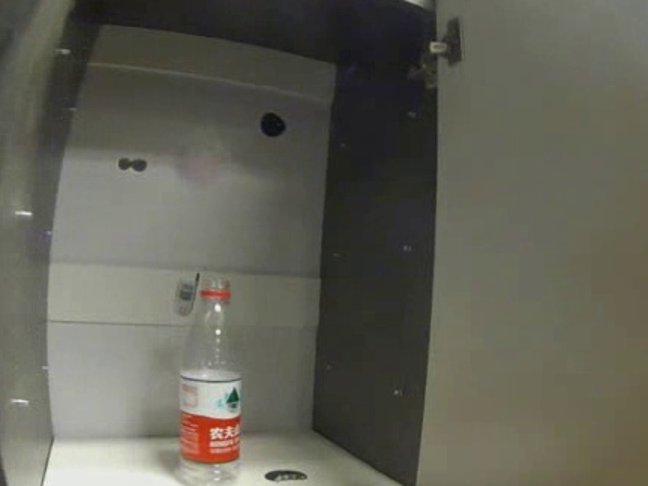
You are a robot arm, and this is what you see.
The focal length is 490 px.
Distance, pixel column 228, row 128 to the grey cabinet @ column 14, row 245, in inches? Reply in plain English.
Measured in 3D, the distance from pixel column 228, row 128 to the grey cabinet @ column 14, row 245 is 15.4 in.

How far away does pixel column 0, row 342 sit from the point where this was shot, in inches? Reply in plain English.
Pixel column 0, row 342 is at a depth of 10.4 in.

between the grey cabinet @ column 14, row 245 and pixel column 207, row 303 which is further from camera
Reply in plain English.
Between the grey cabinet @ column 14, row 245 and pixel column 207, row 303, the one lying at greater depth is pixel column 207, row 303.

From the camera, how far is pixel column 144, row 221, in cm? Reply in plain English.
The distance from the camera to pixel column 144, row 221 is 58.1 cm.

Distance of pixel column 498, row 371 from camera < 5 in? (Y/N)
N

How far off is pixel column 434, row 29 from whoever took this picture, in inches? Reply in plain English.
Seen from the camera, pixel column 434, row 29 lies at a depth of 18.4 in.

